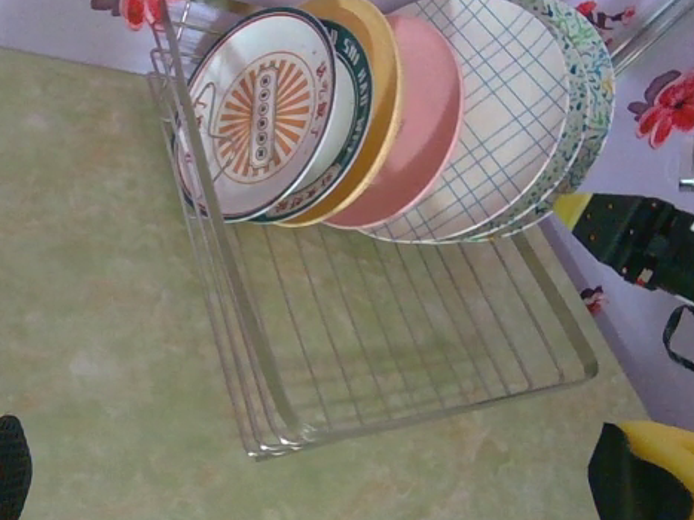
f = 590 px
Input: Quick one: pixel column 26, row 27 or pixel column 89, row 476, which is farther out from the camera?
Output: pixel column 26, row 27
Input: I'd like to know the distance between pixel column 89, row 476 and pixel column 26, row 27. Answer in mm.
Output: 382
Input: How much farther from the viewer is pixel column 501, row 234 than pixel column 182, row 336? Answer in mm.
Output: 103
